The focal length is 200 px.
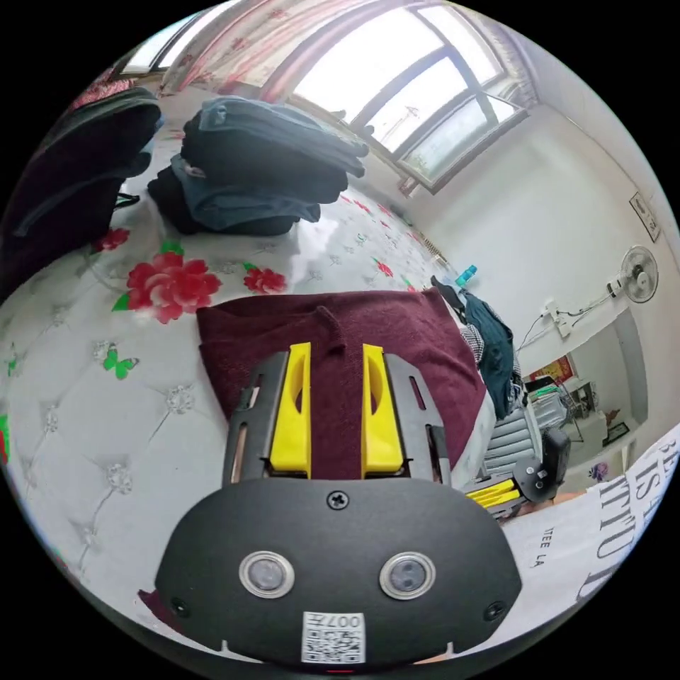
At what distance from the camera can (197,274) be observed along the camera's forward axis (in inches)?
9.08

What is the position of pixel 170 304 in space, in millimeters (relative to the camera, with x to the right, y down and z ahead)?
(-213, -51, 191)

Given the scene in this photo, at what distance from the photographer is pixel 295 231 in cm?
42.9

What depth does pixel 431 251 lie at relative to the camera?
152.1 cm

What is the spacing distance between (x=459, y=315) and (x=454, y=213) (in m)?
1.245

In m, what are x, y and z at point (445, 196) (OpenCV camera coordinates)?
(0.969, -1.387, 1.404)

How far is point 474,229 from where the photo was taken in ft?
4.365

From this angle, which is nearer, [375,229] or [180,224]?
[180,224]

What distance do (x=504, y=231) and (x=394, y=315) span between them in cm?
164.7

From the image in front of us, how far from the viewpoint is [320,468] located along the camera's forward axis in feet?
0.611

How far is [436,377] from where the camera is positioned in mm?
431

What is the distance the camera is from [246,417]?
7.3 centimetres

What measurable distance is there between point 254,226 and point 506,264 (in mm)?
1803

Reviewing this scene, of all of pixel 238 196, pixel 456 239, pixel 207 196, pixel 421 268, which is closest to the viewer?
pixel 207 196

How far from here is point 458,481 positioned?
1.019 ft

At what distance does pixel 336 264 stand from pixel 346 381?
299 millimetres

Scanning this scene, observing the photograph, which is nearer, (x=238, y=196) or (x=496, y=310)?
(x=238, y=196)

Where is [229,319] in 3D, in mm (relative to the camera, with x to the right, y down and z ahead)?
(-131, -30, 211)

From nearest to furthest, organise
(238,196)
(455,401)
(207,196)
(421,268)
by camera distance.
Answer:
(207,196), (238,196), (455,401), (421,268)

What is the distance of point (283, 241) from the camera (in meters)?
0.384

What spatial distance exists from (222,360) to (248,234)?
0.278 metres

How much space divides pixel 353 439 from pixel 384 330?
0.767 ft

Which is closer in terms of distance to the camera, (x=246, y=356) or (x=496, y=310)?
(x=246, y=356)
